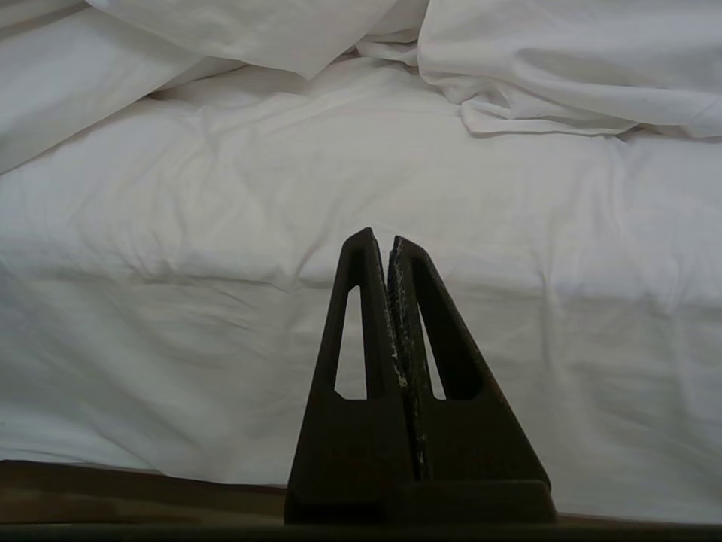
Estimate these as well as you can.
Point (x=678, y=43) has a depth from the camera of 31cm.
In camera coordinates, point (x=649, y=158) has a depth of 33cm.
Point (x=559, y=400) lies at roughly 33cm from the camera.
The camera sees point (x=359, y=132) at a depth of 34cm.
